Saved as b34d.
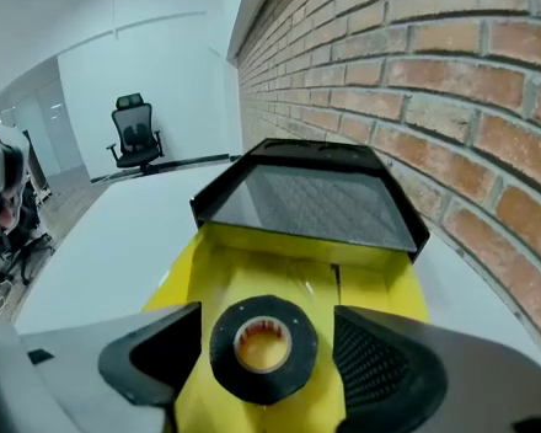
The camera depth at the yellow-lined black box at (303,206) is 18 cm.
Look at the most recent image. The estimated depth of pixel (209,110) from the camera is 217 cm.
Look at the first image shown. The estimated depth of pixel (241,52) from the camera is 147 cm.
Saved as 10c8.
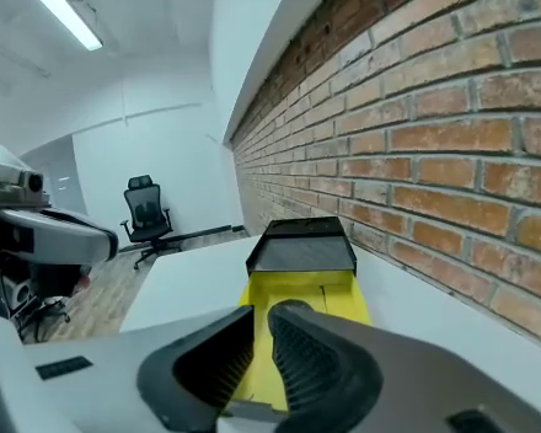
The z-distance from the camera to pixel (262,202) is 147 cm.
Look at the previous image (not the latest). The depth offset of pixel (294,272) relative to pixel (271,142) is -14 cm.
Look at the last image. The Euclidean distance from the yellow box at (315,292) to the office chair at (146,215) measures 254 cm.
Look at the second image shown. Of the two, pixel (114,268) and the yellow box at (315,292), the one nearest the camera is the yellow box at (315,292).
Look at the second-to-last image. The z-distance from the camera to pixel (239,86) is 201 cm.
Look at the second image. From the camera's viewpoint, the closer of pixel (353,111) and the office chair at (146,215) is pixel (353,111).
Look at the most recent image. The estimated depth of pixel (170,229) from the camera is 220 cm.
